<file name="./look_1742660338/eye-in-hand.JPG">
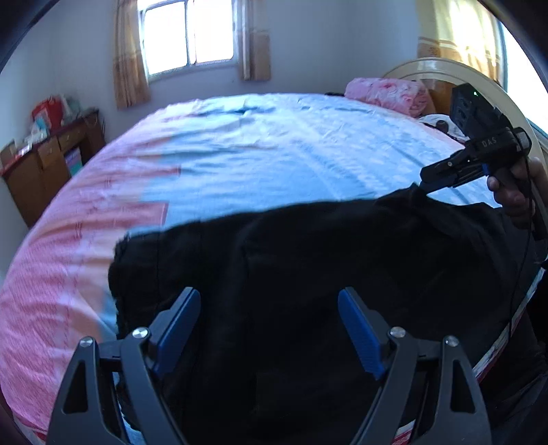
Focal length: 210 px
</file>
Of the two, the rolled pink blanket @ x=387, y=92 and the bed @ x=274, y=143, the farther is the rolled pink blanket.
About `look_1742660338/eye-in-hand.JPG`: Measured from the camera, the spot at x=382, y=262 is fifteen centimetres away.
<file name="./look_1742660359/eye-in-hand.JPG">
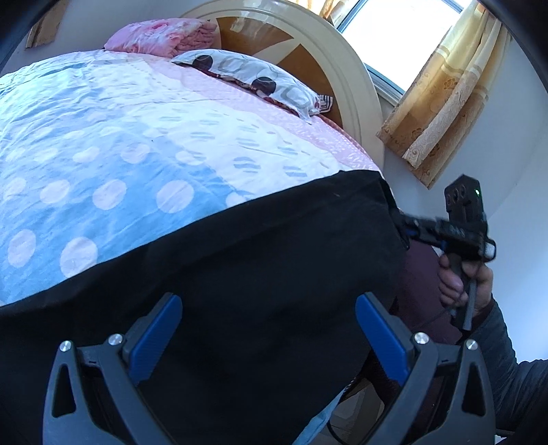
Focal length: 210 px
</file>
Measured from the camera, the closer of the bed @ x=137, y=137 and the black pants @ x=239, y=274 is the black pants.
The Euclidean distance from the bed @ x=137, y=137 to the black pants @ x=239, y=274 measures nineteen centimetres.
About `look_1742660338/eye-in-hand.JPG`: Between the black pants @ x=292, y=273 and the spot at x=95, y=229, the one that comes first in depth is the black pants @ x=292, y=273.
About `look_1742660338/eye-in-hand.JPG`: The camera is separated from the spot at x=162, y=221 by twenty-two centimetres.
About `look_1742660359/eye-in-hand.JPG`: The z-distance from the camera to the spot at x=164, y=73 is forty-two centimetres.
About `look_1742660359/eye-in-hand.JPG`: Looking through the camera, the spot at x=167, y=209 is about fifteen centimetres away.
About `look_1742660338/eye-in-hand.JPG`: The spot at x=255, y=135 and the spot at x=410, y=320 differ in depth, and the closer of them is the spot at x=410, y=320.
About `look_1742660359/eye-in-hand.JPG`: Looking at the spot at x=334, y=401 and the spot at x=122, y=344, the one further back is the spot at x=334, y=401.
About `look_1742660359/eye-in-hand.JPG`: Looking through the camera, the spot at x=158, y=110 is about twenty-six centimetres away.
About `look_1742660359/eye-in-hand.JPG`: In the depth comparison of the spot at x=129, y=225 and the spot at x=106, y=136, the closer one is the spot at x=129, y=225.
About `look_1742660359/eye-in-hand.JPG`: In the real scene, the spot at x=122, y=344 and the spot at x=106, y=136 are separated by twenty-three centimetres, point to point.
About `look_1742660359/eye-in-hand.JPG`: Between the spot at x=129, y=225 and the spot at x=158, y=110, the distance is twenty-four centimetres.
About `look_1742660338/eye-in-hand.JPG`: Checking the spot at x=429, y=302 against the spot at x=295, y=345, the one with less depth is the spot at x=295, y=345.
